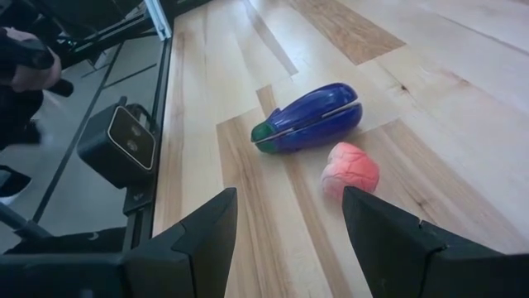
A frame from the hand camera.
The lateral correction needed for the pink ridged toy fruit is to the right.
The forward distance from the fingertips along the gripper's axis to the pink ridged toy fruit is 1.0 inches.
